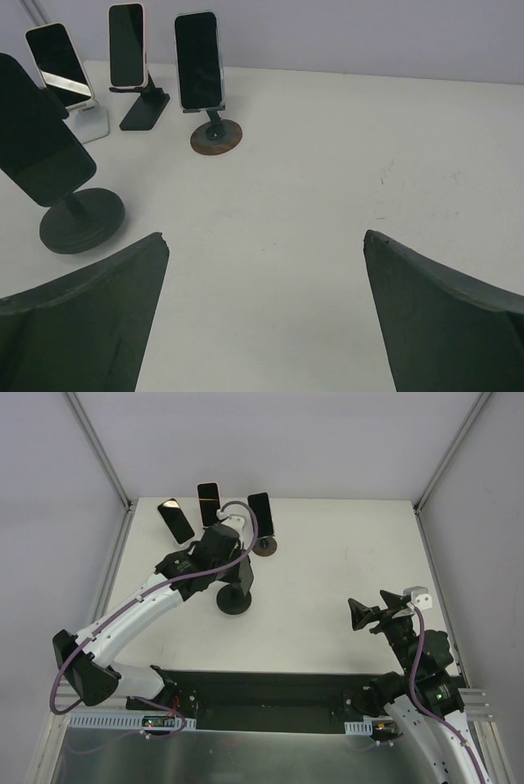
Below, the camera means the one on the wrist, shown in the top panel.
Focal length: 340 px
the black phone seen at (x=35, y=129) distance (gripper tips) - 0.32 metres.
